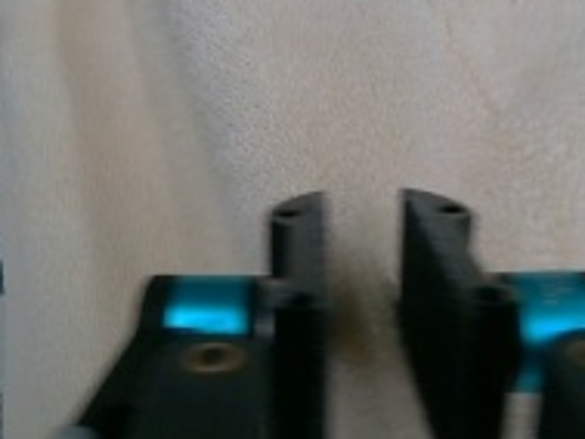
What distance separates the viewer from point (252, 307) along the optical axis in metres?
0.088

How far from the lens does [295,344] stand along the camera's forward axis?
0.282 feet

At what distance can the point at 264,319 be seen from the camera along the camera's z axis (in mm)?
87

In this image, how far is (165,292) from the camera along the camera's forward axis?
9.1cm

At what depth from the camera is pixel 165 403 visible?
0.216 feet

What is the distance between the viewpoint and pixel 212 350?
0.076m

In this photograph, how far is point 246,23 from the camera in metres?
0.196

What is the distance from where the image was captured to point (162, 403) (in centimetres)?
6.6
